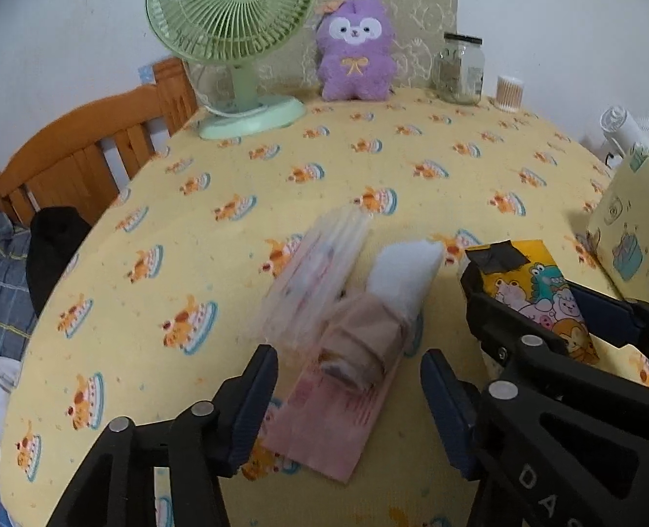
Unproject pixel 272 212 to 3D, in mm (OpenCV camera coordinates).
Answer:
(-41, -40, 233)

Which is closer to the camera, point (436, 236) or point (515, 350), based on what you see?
point (515, 350)

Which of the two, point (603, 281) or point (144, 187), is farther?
point (144, 187)

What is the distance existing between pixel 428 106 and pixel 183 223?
421 millimetres

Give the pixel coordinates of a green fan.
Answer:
(232, 21)

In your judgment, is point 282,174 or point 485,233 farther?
point 282,174

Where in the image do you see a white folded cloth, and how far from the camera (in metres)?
(407, 274), 0.143 metres

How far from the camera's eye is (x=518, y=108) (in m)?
0.442

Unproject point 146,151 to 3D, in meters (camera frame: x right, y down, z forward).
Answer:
(-0.421, -0.265, 0.581)

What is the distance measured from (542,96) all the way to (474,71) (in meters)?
0.285

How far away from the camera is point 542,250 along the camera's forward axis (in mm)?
122

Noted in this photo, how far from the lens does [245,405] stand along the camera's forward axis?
7.6cm

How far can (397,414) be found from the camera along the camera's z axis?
11.6 centimetres

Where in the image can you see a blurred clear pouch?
(319, 274)

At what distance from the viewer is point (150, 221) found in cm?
24.5

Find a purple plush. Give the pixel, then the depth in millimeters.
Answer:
(356, 55), 410 millimeters

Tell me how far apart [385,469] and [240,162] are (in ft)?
1.010

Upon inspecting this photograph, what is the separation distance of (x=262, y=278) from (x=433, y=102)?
469 millimetres

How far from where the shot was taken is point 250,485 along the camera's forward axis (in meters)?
0.097

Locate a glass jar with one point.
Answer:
(461, 67)

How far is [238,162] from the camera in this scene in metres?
0.309

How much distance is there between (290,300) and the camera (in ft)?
0.479

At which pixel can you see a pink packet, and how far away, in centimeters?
[334, 425], 11.0 centimeters
